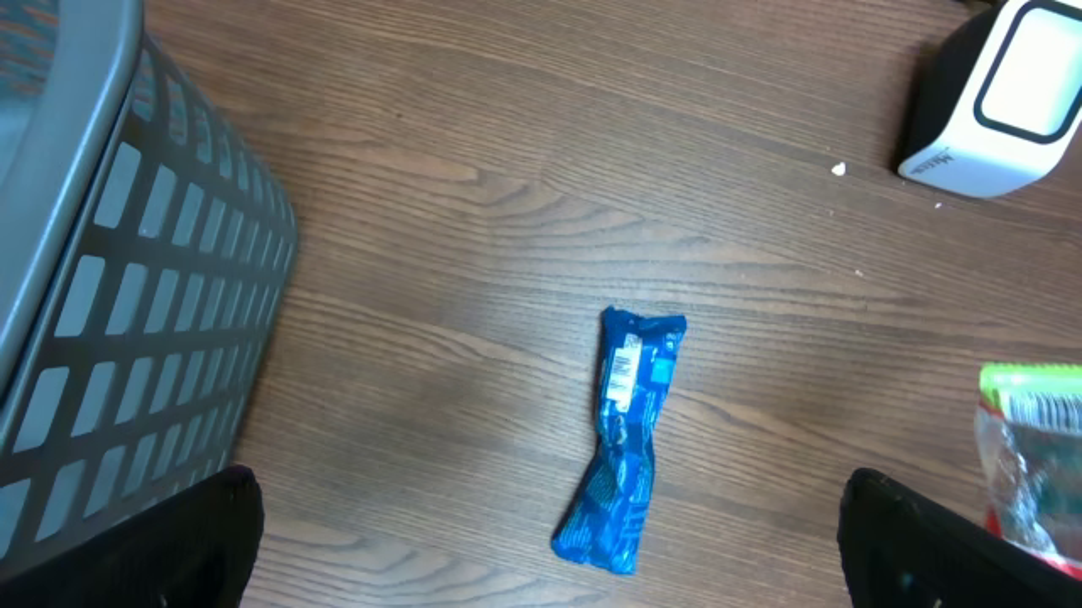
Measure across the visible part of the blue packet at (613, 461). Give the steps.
Real span ~ 17.9 cm
Opposite edges: (592, 563), (643, 318)
Span in pixels = sqrt((643 - 592)**2 + (563 - 318)**2) = 250 px
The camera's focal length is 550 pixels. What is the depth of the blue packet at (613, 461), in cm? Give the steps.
Distance from the camera = focal length * real span / span in pixels = 550 * 17.9 / 250 = 39.4 cm
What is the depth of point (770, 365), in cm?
42.7
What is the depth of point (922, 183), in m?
0.443
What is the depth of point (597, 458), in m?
0.401
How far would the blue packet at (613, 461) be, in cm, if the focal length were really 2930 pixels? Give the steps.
Distance from the camera = focal length * real span / span in pixels = 2930 * 17.9 / 250 = 209.8 cm
